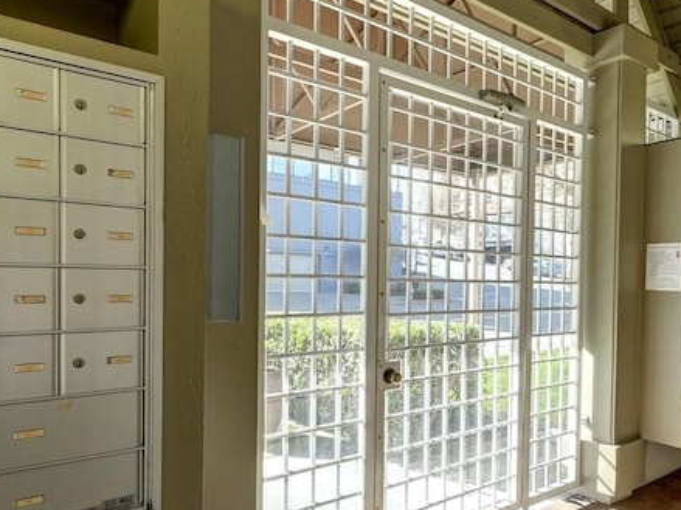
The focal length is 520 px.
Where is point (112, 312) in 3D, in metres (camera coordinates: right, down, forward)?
(-0.50, 0.13, 1.18)

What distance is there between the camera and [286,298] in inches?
78.0

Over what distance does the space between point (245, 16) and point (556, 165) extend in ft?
6.57

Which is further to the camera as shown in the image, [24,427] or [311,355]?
[311,355]

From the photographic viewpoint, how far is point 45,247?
44.0 inches

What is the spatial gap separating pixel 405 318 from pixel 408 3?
140cm

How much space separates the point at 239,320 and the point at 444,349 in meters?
1.21

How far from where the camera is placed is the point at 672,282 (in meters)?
2.88

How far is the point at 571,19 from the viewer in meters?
2.89

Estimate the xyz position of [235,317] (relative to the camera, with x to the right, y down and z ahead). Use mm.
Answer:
(-314, 189, 1582)

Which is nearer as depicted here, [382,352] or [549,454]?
[382,352]

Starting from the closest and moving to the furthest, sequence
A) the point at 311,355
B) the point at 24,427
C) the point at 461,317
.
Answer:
the point at 24,427 < the point at 311,355 < the point at 461,317

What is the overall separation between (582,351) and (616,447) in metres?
0.57

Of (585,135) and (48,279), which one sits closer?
(48,279)

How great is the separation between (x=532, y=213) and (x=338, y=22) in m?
1.40

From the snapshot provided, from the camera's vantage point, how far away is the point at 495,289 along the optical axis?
2634 millimetres

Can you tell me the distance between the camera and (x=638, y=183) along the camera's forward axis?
3.01m

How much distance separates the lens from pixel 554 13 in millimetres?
2797

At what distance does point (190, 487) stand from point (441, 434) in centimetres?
149

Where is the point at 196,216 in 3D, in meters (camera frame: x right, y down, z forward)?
(-0.34, -0.09, 1.27)

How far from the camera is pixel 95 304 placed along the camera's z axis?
1.16 m

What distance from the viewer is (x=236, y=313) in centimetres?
158

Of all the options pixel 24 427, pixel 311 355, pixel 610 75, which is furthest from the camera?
pixel 610 75
